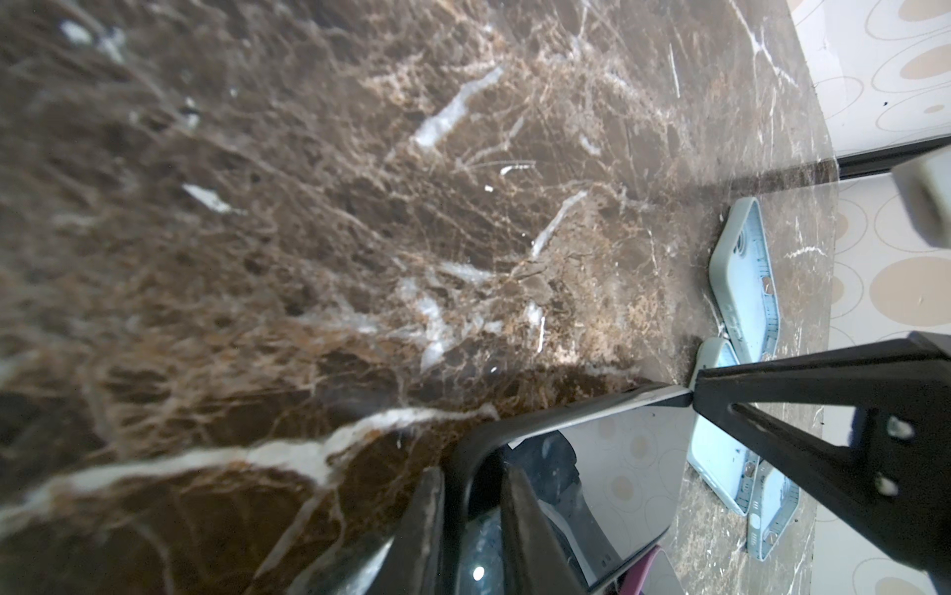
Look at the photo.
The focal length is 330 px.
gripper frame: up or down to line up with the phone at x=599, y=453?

Down.

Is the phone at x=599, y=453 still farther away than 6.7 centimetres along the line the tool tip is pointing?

No.

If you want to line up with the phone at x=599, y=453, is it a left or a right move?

Right.

